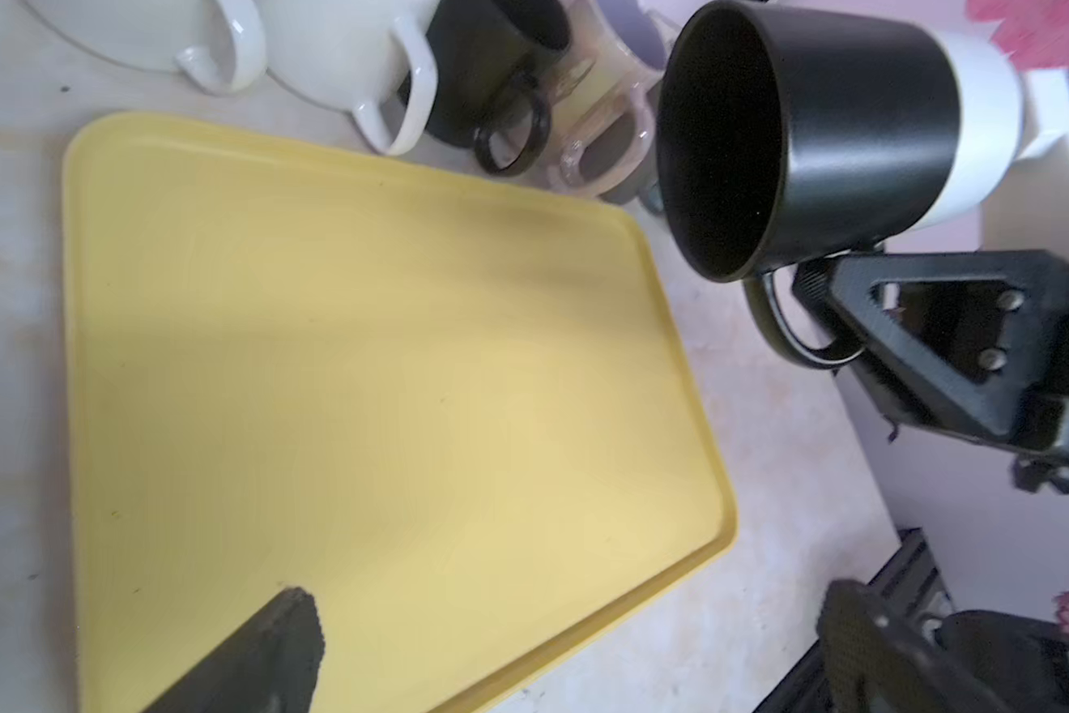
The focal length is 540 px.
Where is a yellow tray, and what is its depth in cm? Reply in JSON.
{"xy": [383, 403], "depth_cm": 27.3}
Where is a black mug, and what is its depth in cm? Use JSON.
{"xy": [496, 32], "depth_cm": 31.2}
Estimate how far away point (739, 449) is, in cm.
48.1
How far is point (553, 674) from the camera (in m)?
0.28
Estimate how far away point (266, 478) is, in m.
0.23
